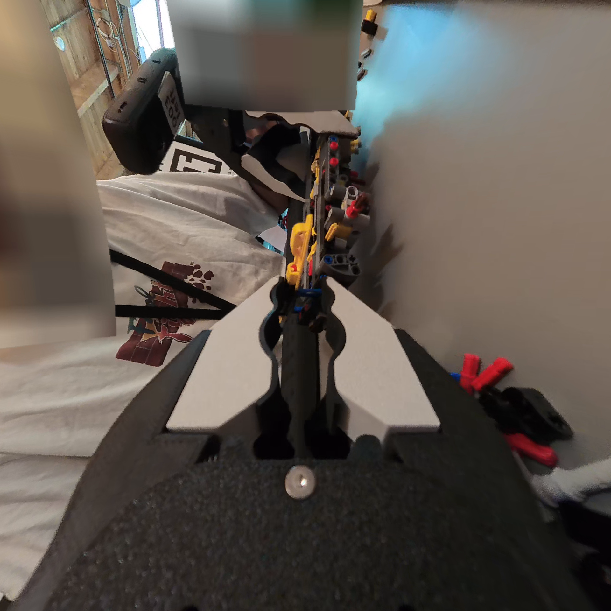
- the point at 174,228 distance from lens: 39.1 cm.
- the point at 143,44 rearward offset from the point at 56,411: 400.7 cm.
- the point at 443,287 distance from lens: 12.2 cm.
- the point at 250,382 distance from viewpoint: 7.5 cm.
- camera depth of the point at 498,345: 9.3 cm.
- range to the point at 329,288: 12.0 cm.
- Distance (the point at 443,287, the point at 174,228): 39.4 cm.
